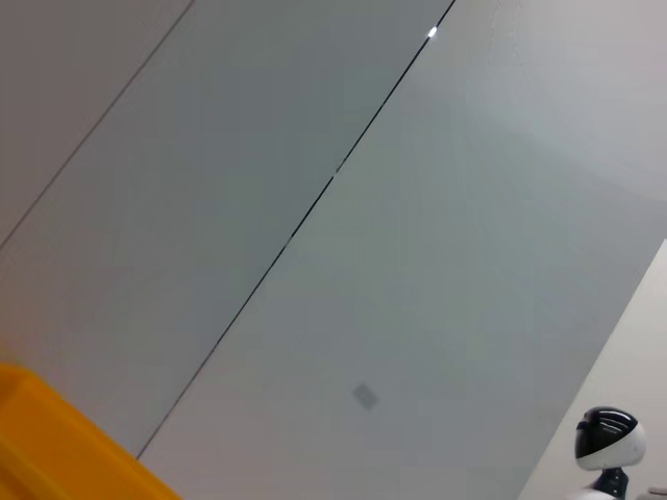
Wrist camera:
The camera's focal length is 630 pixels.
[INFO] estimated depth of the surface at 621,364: 232.5 cm
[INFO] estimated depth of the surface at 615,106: 80.9 cm
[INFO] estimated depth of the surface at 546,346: 74.5 cm
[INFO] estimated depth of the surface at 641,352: 232.5 cm
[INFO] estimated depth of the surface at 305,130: 72.2 cm
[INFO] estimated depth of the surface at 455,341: 76.2 cm
